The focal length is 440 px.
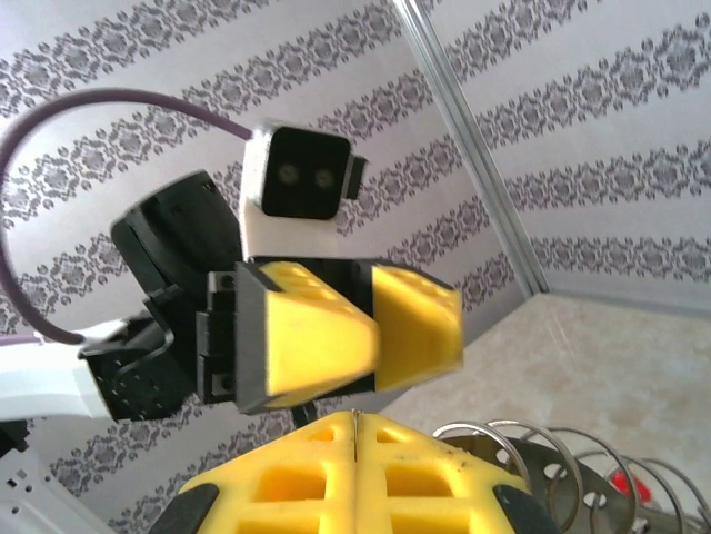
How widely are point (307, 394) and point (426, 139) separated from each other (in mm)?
773

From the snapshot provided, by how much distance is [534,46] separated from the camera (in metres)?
0.64

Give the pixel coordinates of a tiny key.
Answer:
(622,484)

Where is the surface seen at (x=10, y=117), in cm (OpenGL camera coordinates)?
(-50.1, 22.4, -62.7)

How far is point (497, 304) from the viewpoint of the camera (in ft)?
3.04

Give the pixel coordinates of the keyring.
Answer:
(522, 451)

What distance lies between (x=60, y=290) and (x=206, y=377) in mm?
614

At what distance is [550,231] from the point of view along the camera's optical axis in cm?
82.6

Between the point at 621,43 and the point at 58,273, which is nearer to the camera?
the point at 621,43

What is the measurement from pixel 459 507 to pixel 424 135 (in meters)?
0.84

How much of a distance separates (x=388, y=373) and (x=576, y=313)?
2.249 feet

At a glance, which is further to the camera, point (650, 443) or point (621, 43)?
point (621, 43)

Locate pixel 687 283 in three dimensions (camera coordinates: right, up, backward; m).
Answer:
(0.484, -0.017, -0.631)

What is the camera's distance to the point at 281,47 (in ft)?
2.43

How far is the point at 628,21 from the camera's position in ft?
1.69

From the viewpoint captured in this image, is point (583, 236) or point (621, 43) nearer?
point (621, 43)

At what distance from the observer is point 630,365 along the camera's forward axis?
0.59 meters

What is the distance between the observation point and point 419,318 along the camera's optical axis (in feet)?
0.57

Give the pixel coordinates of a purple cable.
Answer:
(112, 96)

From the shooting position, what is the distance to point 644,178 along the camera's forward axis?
1.980ft
